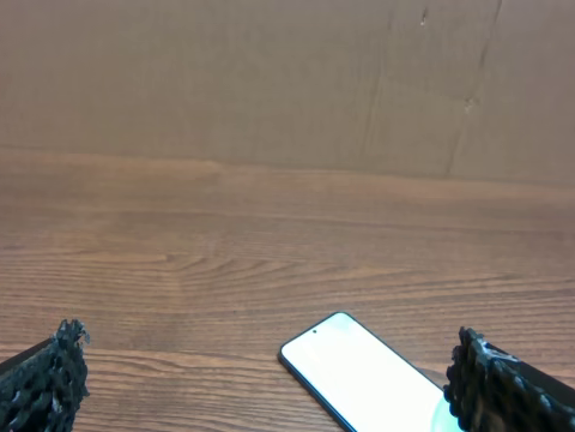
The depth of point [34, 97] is 56.2 centimetres.
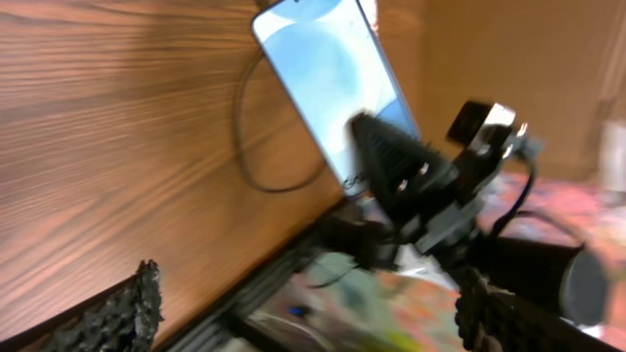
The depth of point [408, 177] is 25.6 centimetres.
